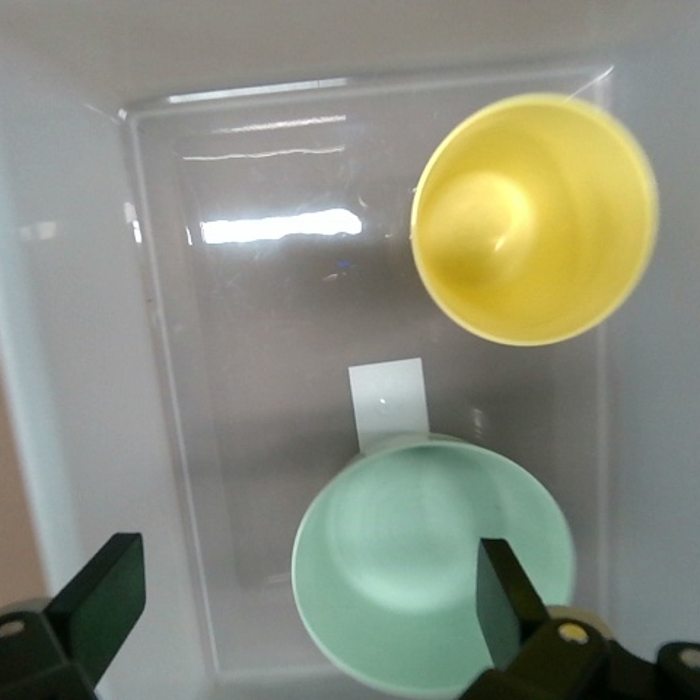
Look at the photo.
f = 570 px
i need the depth for the small plain yellow cup at (x=537, y=203)
Answer:
Around 0.240 meters.
How far is the small plain yellow cup at (x=537, y=203) from the small white label at (x=388, y=390)?
Answer:
Around 0.108 meters.
If I'm looking through this camera, how far away is the small white label?
Answer:
Around 0.276 meters.
What width must the gripper clear to close on the small white label?
Answer:
Around 0.034 meters.
